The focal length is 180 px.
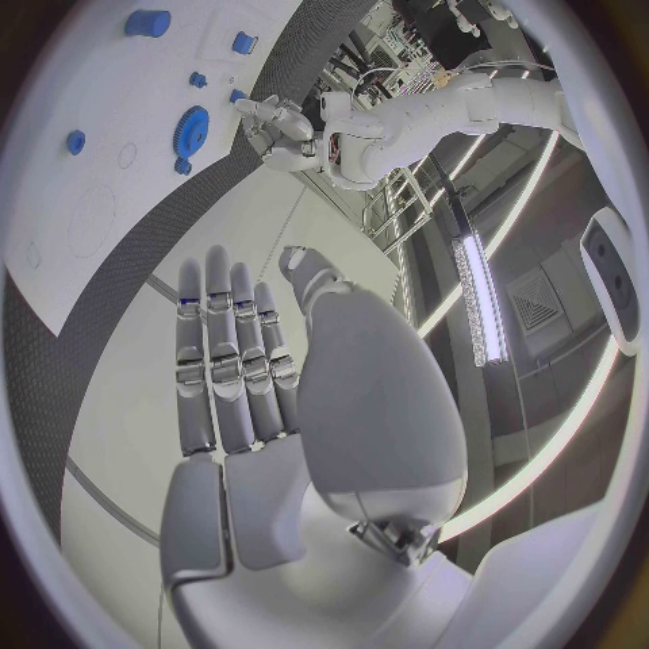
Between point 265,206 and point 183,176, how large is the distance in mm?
907

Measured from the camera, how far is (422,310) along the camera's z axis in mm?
2226

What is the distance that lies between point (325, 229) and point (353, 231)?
19.1cm

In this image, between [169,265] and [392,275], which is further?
[392,275]

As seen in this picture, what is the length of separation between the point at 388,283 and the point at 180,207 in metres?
1.27

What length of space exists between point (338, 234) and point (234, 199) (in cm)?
66.4

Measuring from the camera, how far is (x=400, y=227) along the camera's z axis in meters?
2.53

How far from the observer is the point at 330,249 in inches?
45.12

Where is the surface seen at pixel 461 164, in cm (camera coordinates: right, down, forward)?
(184.2, -164.9, 156.7)

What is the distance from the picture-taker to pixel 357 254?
1.18 meters

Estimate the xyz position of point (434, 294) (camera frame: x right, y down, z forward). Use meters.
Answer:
(1.533, -0.320, 2.119)

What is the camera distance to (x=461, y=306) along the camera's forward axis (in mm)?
1830

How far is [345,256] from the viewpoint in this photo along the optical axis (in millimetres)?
1165

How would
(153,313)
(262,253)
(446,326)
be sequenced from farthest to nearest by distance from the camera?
1. (446,326)
2. (262,253)
3. (153,313)

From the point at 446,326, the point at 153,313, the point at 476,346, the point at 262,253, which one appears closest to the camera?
the point at 476,346

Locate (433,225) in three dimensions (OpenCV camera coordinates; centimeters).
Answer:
(175.1, -121.2, 231.3)

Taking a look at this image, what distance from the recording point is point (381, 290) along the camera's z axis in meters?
1.25

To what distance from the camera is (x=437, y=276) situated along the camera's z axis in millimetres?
2135

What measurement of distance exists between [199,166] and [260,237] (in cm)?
84.5

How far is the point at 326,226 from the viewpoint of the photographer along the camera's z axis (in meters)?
1.12

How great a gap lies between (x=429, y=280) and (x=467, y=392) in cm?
128.1

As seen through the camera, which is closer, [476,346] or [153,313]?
[476,346]
